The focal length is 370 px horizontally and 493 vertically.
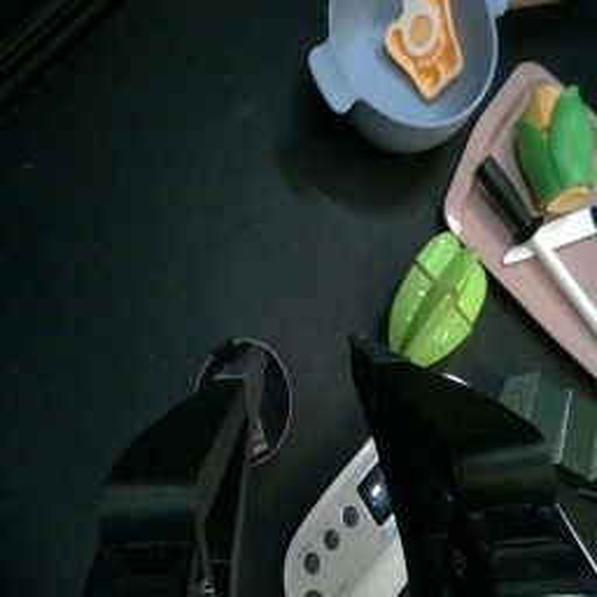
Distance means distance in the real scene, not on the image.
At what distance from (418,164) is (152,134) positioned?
0.290 m

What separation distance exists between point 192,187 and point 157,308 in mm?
101

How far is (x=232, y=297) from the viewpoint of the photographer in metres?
0.365

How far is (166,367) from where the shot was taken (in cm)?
34.9

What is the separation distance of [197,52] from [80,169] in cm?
15.9

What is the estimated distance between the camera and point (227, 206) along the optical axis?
1.248 ft

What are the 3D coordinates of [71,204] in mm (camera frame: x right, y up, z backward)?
(-233, 74, -369)

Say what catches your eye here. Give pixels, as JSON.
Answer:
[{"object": "microwave toy", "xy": [374, 525]}]

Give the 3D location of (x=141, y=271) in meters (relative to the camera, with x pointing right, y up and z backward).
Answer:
(-0.158, 0.022, -0.363)

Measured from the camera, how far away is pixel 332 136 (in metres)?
0.403

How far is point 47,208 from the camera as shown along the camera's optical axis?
36.7 cm

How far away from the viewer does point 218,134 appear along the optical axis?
1.292ft

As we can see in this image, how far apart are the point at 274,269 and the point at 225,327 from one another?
0.215ft

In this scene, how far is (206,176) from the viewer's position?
38.5 cm

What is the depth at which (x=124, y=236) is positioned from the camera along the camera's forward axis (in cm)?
36.7
